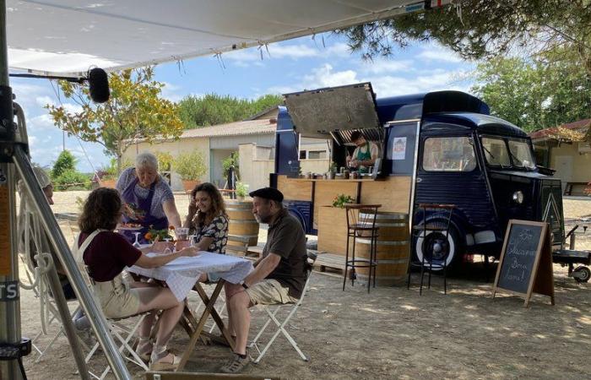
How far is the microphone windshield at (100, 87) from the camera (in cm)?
280.7
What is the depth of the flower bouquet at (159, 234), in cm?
391.6
